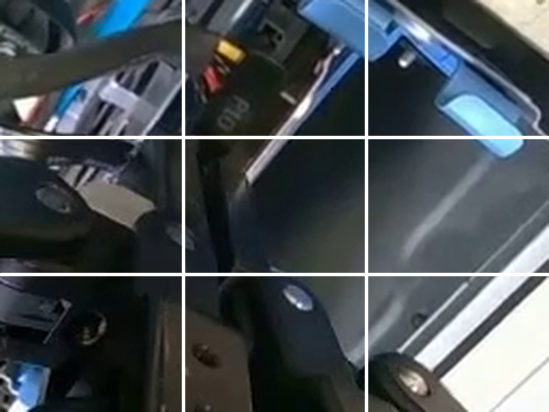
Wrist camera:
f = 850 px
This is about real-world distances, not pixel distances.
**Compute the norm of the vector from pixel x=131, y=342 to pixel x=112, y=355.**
about 0.5 centimetres

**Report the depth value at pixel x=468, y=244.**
about 18.4 centimetres

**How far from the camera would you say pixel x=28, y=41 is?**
about 28.6 centimetres

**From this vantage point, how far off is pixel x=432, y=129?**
about 22.1 centimetres

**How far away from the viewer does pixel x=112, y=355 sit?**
about 10.2 centimetres

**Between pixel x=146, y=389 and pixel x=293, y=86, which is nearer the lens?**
pixel x=146, y=389

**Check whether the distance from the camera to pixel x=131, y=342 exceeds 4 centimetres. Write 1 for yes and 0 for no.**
1

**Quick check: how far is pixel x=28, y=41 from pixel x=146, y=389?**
about 22.5 centimetres

